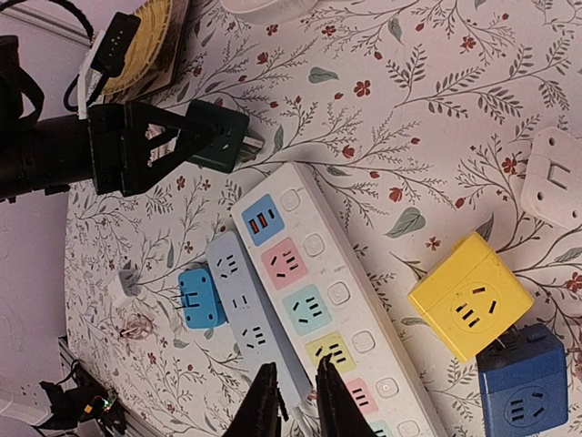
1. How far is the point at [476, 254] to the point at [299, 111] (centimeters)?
20.5 centimetres.
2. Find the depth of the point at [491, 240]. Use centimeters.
20.1 centimetres.
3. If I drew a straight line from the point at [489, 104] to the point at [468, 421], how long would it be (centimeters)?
26.2 centimetres.
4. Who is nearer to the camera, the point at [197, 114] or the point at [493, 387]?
The point at [493, 387].
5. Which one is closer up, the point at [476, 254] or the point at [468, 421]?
The point at [476, 254].
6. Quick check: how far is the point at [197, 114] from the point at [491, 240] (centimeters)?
26.5 centimetres.
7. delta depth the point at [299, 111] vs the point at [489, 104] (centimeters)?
8.3 centimetres.
